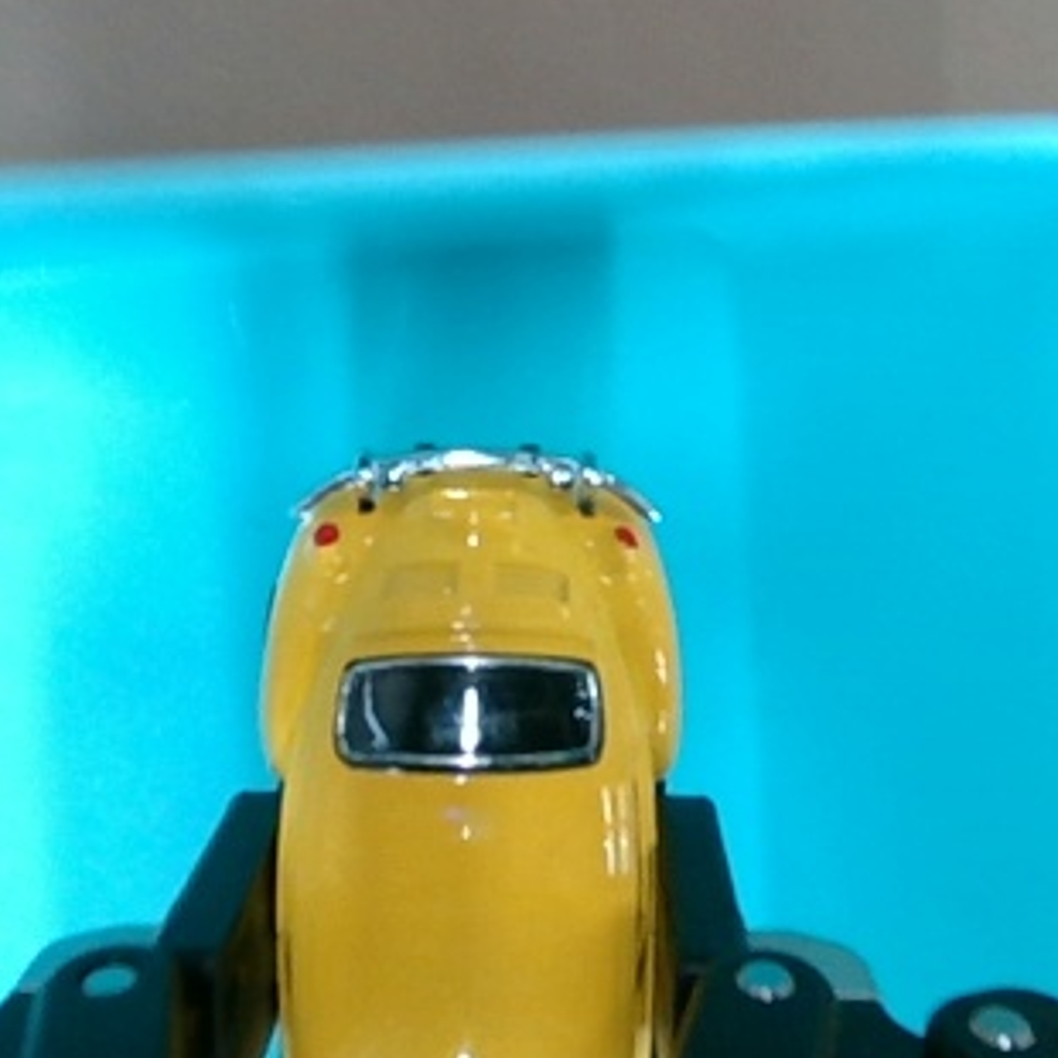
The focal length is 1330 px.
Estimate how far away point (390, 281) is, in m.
0.234
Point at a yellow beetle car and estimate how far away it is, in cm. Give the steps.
Location: (469, 670)
Opposite edges: (281, 812), (656, 812)
Span in pixels = 656 - 281 = 375 px
Actual span ~ 3.7 cm
Depth = focal length * actual span / span in pixels = 1330 * 3.7 / 375 = 13.1 cm
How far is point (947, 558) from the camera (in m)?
0.216
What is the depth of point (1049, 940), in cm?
20.5
